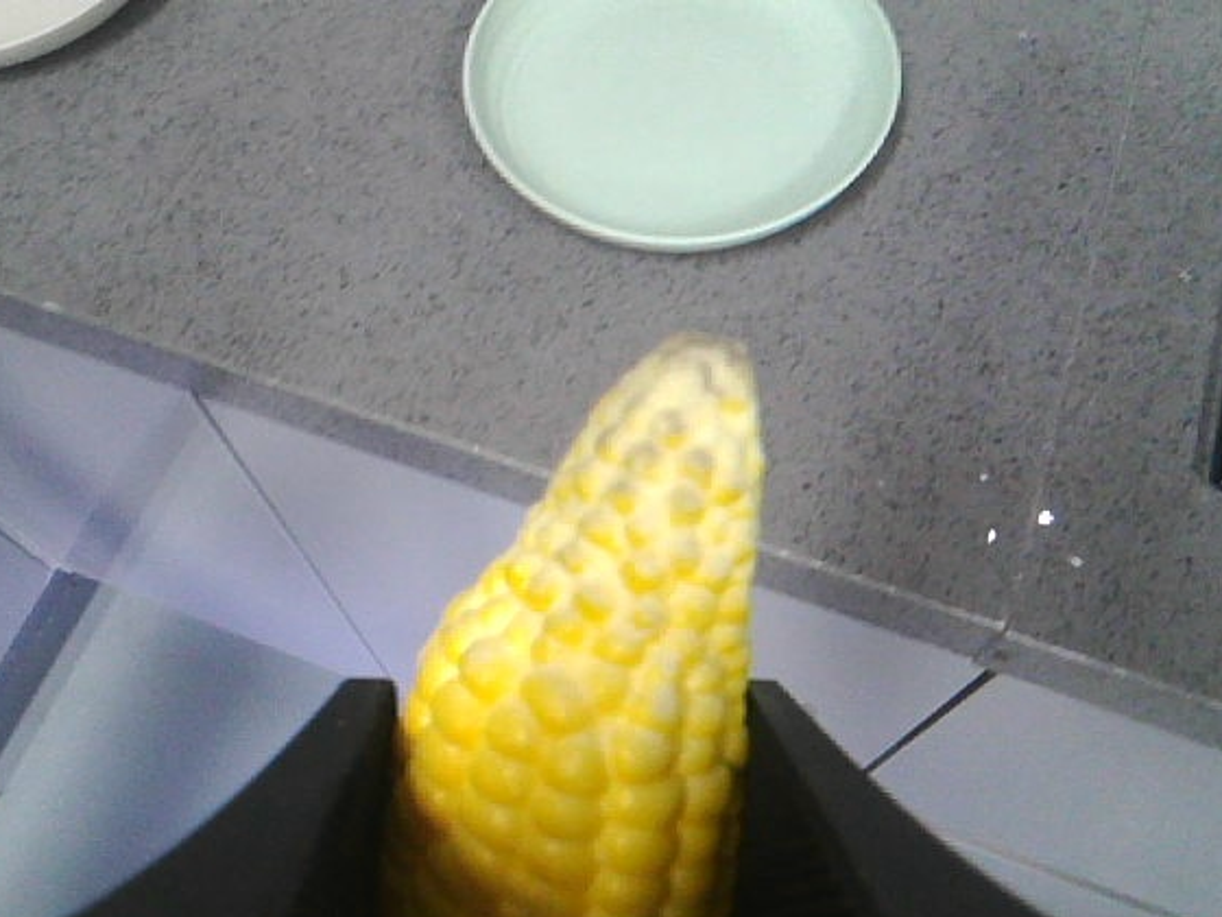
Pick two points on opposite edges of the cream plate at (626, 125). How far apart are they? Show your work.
Actual size: about 18.7 cm
Edge pixels: (472, 125), (889, 125)
Size in pixels = 889 - 472 = 417 px
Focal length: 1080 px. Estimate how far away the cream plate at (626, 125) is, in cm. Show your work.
Distance = focal length * actual size / size in pixels = 1080 * 18.7 / 417 = 48.4 cm
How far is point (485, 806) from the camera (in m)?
0.099
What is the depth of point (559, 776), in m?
0.098
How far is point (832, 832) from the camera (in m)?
0.086
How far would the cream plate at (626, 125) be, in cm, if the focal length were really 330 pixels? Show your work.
Distance = focal length * actual size / size in pixels = 330 * 18.7 / 417 = 14.8 cm
